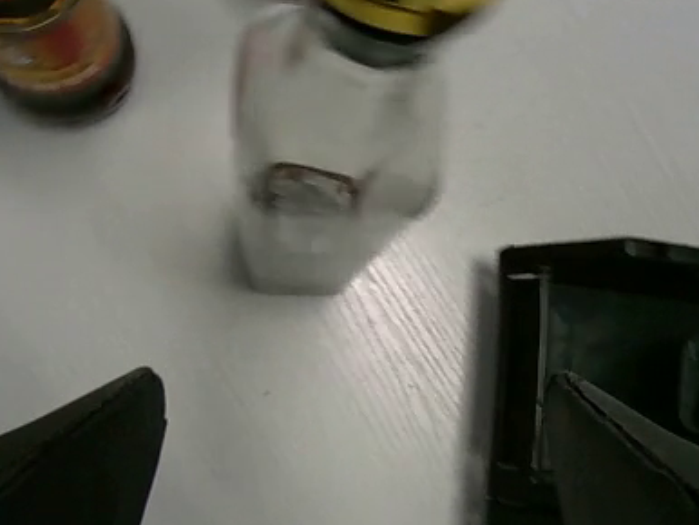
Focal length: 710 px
whether point (589, 254) is farther from the viewer than point (415, 252)
Options: Yes | No
No
How far apart, point to point, are point (589, 254) and point (373, 118)?
Options: 5.0 inches | 2.2 inches | 7.5 inches | 3.3 inches
7.5 inches
Given 10 inches, is point (230, 350) nearer the camera than that?
Options: No | Yes
No
Which is further into the scene, point (373, 118) or point (493, 131)?
Options: point (493, 131) | point (373, 118)
point (493, 131)
How far away does point (243, 256) sit from the point where this was shot?
Options: 9.8 inches | 14.0 inches
14.0 inches
What distance separates point (4, 162) from the camera?
Options: 26.8 inches | 13.7 inches
13.7 inches
